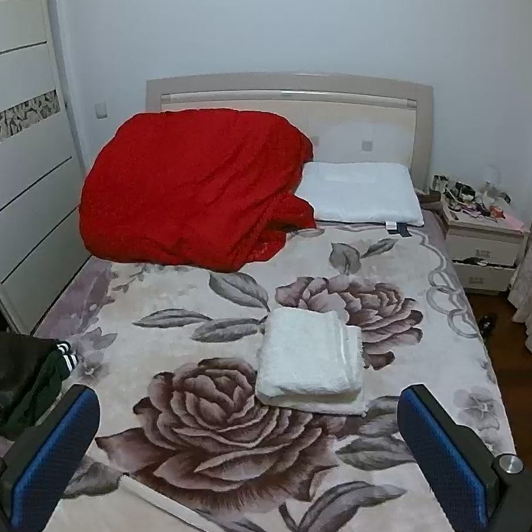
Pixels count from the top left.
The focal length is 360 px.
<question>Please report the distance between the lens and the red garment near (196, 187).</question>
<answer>126cm</answer>
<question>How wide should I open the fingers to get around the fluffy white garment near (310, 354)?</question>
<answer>24cm</answer>
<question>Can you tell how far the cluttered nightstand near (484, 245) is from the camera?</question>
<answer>143cm</answer>
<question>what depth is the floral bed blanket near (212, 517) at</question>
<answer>58cm</answer>
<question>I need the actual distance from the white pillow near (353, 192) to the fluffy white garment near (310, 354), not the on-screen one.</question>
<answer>88cm</answer>
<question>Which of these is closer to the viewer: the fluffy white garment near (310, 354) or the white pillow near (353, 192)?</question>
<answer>the fluffy white garment</answer>
